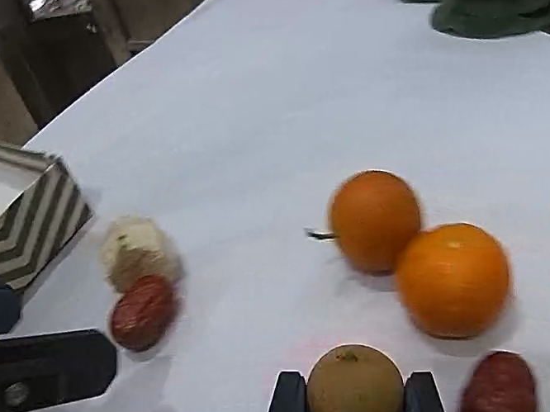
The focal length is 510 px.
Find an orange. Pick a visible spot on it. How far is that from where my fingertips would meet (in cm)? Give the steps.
Where the fingertips would meet: pixel (349, 401), depth ≈ 12.9 cm
Orange: pixel (453, 276), depth ≈ 13.6 cm
Forward = object depth - fingertip depth = 13.6 - 12.9 = 0.7 cm
Right of the fingertips ≈ 2.8 cm
Down from the fingertips ≈ -3.3 cm
Distance = √(forward² + right² + down²) = √(0.7² + 2.8² + (-3.3)²) = 4.4 cm
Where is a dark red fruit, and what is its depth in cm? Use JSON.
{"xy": [499, 399], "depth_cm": 11.9}
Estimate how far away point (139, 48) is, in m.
1.060
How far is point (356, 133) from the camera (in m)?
0.230
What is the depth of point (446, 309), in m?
0.138
